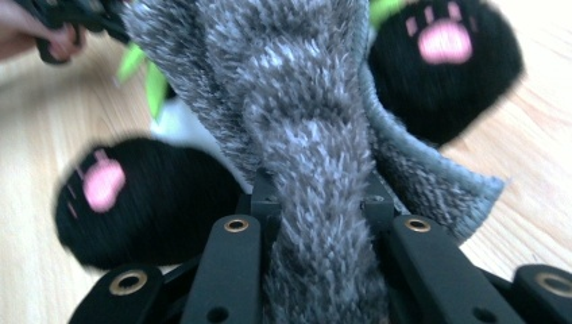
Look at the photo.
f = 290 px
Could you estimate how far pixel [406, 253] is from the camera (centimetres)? 6.4 cm
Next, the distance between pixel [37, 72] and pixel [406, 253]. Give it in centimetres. 41.6 cm
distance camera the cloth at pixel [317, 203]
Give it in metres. 0.077 m
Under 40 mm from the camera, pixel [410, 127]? no
